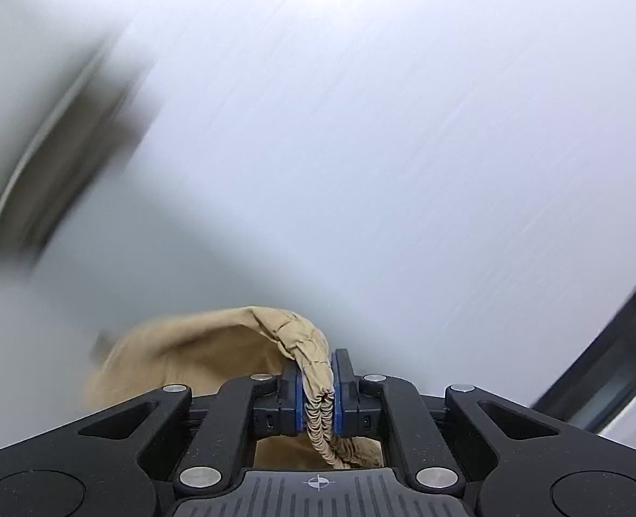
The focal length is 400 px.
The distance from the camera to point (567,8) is 57.8 centimeters.
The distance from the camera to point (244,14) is 67.9 centimeters.
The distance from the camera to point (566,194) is 69.1 centimeters.
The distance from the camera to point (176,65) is 73.0 centimeters.
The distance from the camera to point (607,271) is 71.8 centimeters.
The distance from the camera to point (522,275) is 75.7 centimeters.
